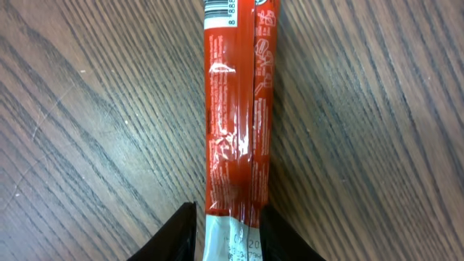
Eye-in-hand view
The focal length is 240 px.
Query: For pointing straight at the packet @ [241, 20], is the needed shift up or down in the camera frame?
Result: up
Query: How much do the fingers need to go left or right to get in line with the packet @ [241, 20]?
Result: right 0.4 centimeters
